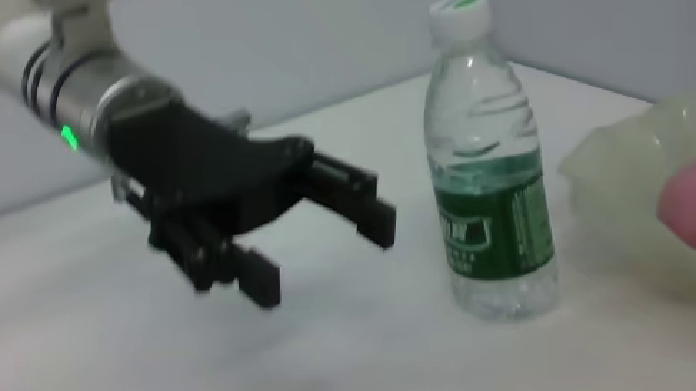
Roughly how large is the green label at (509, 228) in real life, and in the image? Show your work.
Real size ~ 5.6 cm
Edges: (444, 239), (549, 222)
Apparent size = sqrt((549 - 444)**2 + (239 - 222)**2) = 106 px
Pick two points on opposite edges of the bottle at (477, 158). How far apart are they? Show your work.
Real size ~ 5.7 cm
Edges: (430, 166), (539, 150)
Apparent size = sqrt((539 - 430)**2 + (166 - 150)**2) = 110 px
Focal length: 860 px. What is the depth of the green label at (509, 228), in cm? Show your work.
Distance from the camera = focal length * real size / apparent size = 860 * 5.6 / 106 = 45.4 cm
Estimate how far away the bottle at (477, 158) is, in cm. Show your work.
Distance from the camera = focal length * real size / apparent size = 860 * 5.7 / 110 = 44.6 cm
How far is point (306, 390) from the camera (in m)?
0.473
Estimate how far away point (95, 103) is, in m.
0.432
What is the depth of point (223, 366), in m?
0.513
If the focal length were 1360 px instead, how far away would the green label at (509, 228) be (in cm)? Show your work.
Distance from the camera = focal length * real size / apparent size = 1360 * 5.6 / 106 = 71.8 cm
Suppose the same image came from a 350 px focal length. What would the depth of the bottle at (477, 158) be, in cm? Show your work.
Distance from the camera = focal length * real size / apparent size = 350 * 5.7 / 110 = 18.1 cm
